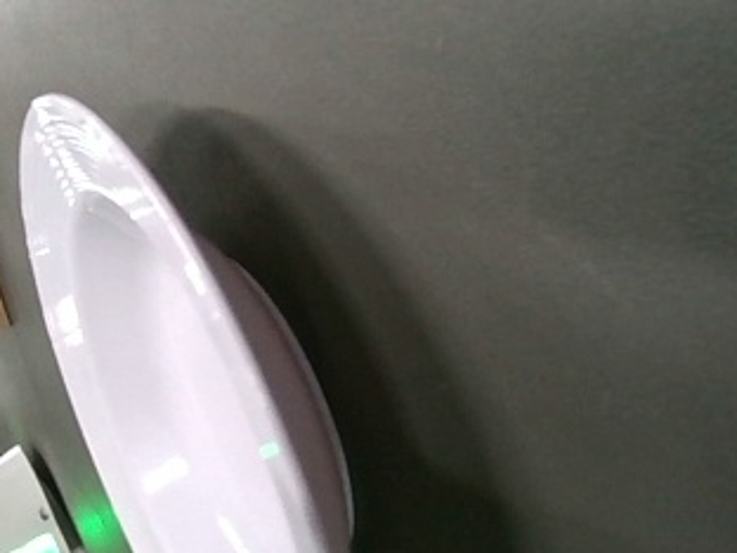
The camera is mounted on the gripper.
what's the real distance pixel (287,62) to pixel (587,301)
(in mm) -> My estimate is 91 millimeters.
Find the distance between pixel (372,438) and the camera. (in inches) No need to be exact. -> About 9 inches from the camera.
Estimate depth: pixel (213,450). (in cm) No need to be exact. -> Depth: 31 centimeters.
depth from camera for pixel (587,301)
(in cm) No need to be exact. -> Its depth is about 15 centimeters.
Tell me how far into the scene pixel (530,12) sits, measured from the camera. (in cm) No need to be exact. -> It's about 14 centimeters away.
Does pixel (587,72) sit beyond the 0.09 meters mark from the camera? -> Yes.
